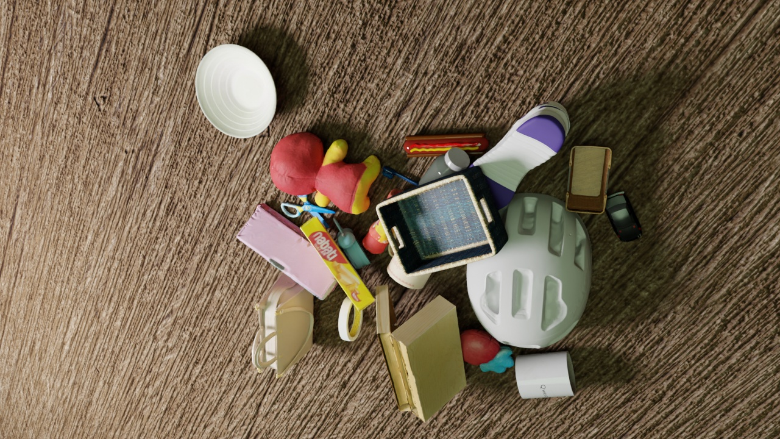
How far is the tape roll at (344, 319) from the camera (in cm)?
117.6
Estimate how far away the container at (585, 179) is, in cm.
93.6
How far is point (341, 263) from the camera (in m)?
1.087
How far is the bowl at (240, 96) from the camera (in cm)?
108.7
